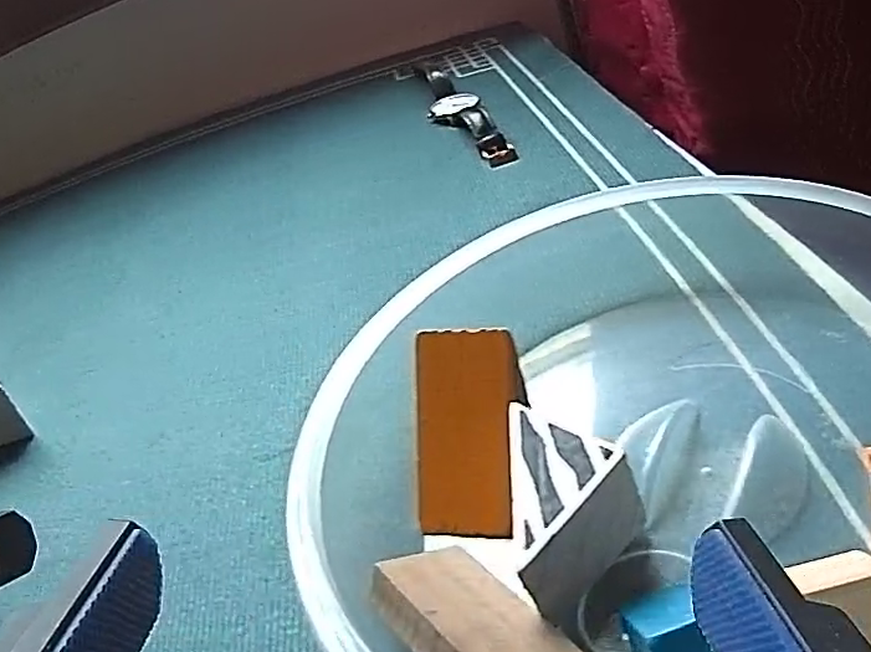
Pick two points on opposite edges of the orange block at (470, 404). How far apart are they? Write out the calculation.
Real size ≈ 5.9 cm
Edges: (470, 330), (470, 535)
Size in pixels = 535 − 330 = 205 px
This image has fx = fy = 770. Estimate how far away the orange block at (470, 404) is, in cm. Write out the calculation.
Distance from the camera = focal length × real size / size in pixels = 770 × 5.9 / 205 = 22.2 cm
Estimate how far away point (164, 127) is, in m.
0.60
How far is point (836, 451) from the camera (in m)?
0.20
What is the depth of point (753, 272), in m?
0.28
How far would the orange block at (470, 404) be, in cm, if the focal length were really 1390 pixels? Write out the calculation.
Distance from the camera = focal length × real size / size in pixels = 1390 × 5.9 / 205 = 40.0 cm
